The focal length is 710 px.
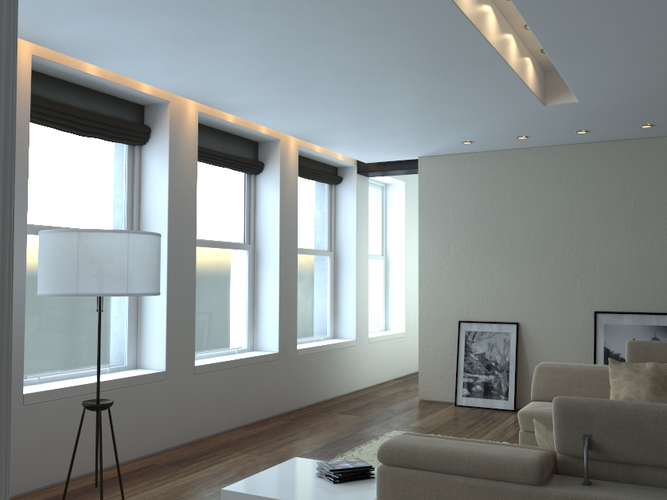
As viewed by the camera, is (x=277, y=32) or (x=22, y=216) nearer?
(x=277, y=32)

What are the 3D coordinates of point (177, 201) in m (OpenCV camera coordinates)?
(-1.37, -0.43, 6.15)

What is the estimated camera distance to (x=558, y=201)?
799cm

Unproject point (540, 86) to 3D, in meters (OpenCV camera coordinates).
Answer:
(1.76, -1.40, 6.06)

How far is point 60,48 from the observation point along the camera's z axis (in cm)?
467

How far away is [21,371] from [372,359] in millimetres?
5830

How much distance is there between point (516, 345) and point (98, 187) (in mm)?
4891

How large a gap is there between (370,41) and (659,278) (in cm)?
462

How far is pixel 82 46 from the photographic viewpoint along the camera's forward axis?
15.2 ft

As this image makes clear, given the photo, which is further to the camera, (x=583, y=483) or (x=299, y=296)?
(x=299, y=296)

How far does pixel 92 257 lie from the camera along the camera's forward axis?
3815 millimetres

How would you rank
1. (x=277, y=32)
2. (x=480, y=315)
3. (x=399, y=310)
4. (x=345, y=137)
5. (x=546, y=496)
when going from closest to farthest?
1. (x=546, y=496)
2. (x=277, y=32)
3. (x=345, y=137)
4. (x=480, y=315)
5. (x=399, y=310)

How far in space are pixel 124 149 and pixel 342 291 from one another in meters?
4.16

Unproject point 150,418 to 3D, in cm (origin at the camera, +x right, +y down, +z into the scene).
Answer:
(-152, 140, 580)

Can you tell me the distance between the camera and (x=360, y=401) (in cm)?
856

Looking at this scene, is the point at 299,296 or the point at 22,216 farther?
the point at 299,296

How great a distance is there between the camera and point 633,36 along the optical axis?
177 inches

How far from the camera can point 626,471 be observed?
121 inches

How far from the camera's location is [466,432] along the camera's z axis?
6814 mm

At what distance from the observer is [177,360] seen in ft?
20.1

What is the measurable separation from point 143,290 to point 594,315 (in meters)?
5.47

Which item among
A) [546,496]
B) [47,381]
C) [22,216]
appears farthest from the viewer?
[47,381]

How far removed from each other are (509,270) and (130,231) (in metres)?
5.35
